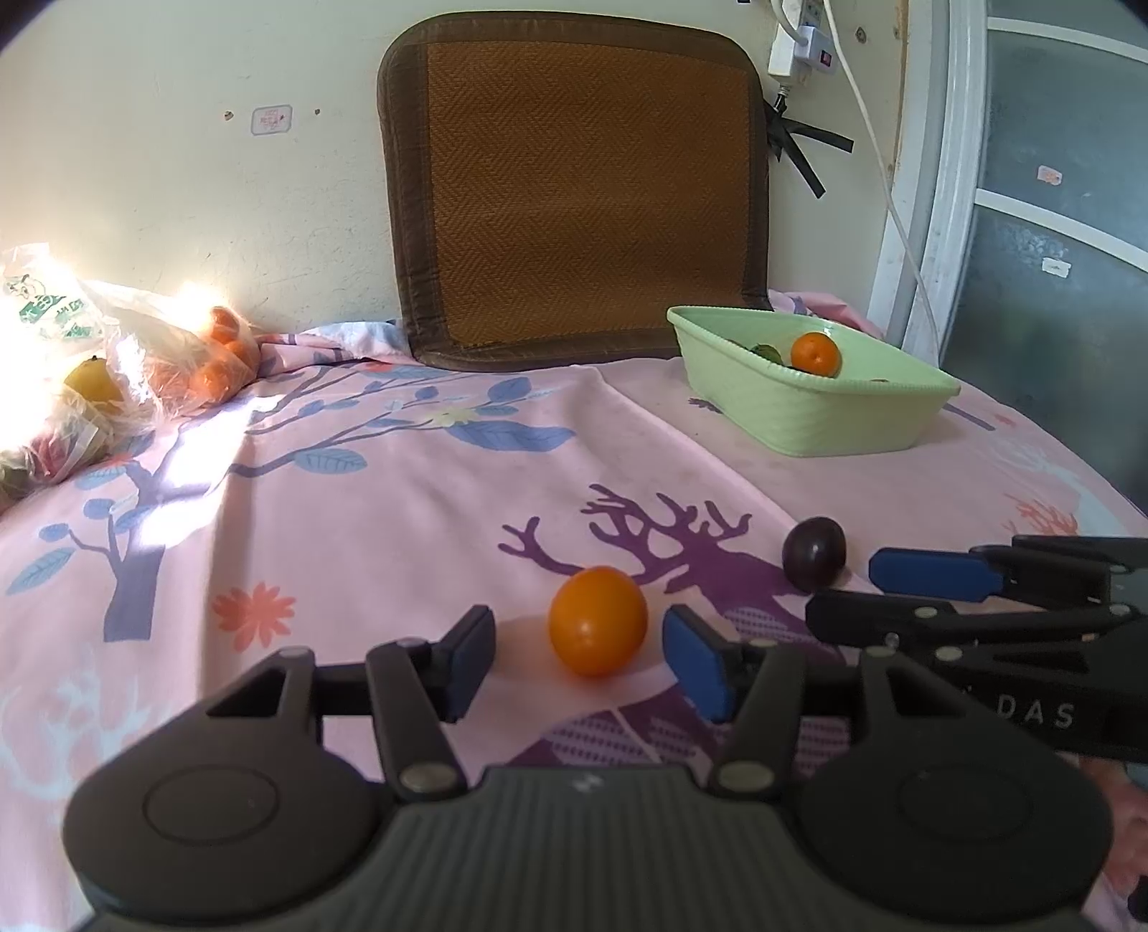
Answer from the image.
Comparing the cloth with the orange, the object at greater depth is the cloth.
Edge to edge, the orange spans 1.1 inches.
